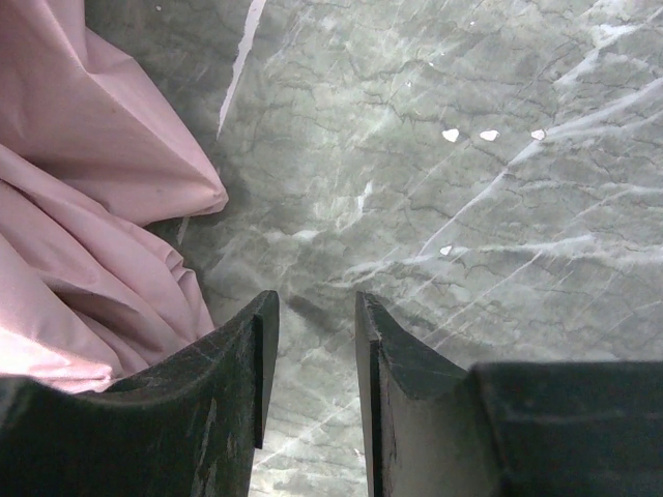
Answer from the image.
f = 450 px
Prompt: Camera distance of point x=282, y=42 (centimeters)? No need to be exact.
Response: 14 centimeters

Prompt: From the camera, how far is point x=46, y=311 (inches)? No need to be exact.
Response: 5 inches

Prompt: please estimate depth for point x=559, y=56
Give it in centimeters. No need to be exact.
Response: 12 centimeters

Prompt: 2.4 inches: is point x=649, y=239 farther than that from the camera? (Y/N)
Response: Y

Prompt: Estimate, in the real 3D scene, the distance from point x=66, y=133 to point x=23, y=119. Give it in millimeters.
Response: 12 millimeters

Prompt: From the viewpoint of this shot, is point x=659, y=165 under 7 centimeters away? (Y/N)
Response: N

